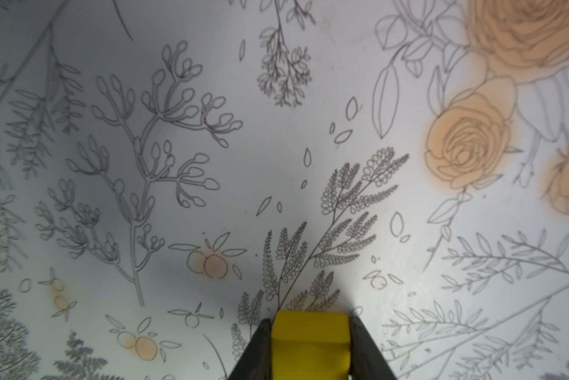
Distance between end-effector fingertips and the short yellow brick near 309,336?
1.3 cm

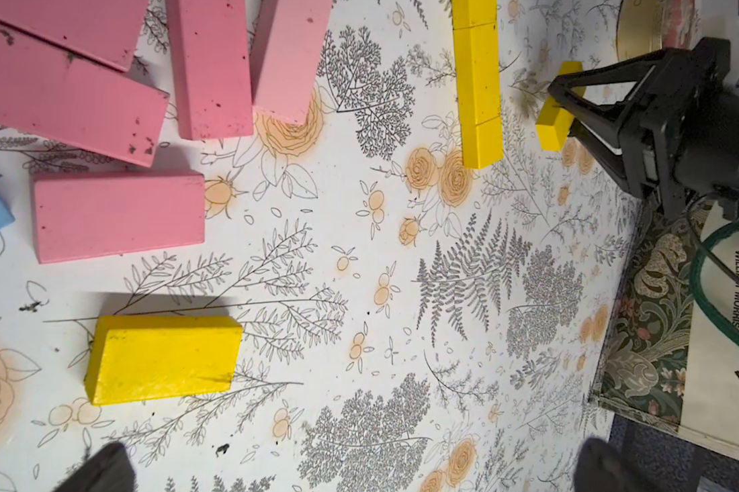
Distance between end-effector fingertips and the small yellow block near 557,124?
31.0 cm

